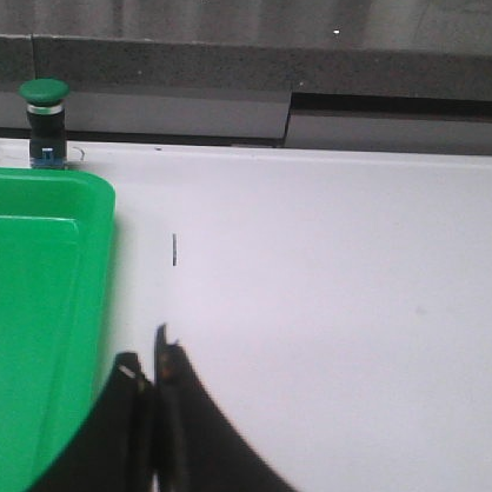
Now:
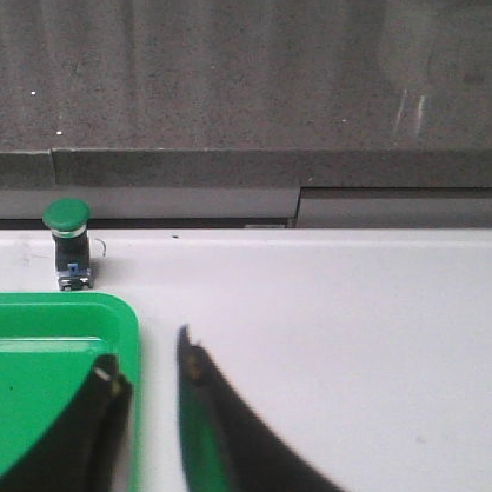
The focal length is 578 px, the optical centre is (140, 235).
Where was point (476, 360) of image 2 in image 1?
[476, 251]
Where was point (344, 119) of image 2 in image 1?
[336, 31]
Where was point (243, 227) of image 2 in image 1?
[229, 145]
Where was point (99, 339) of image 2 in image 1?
[73, 219]
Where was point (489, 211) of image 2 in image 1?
[481, 134]
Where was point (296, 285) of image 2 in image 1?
[285, 188]
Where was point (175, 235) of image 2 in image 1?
[159, 148]
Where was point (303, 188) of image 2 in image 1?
[293, 98]
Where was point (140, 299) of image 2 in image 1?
[120, 193]
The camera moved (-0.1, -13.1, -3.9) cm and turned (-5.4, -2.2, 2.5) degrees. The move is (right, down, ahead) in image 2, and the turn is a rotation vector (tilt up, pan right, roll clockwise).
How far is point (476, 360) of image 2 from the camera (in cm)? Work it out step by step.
In image 1: (476, 251)
Lens distortion: small
Corrected for the turn = (476, 251) rotated by (5.4, 2.2, -2.5) degrees = (507, 181)
Parallax in y = 181 − 360 = -179 px
Pixels from centre = 181 − 235 = -54 px
Depth = (focal length × move down − pixels from centre × move ahead) ÷ parallax = (578 × (-13.1) − (-54) × (-3.9)) ÷ (-179) = (-7571.8 − 210.6) ÷ (-179) = -7782.4 ÷ (-179) = 43.5 cm
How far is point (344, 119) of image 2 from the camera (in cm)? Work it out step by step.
In image 1: (336, 31)
Lens distortion: small
Corrected for the turn = (336, 31) rotated by (5.4, 2.2, -2.5) degrees = (359, -45)
Parallax in y = -45 − 119 = -164 px
Pixels from centre = -45 − 235 = -280 px
Depth = (focal length × move down − pixels from centre × move ahead) ÷ parallax = (578 × (-13.1) − (-280) × (-3.9)) ÷ (-164) = (-7571.8 − 1092) ÷ (-164) = -8663.8 ÷ (-164) = 52.8 cm
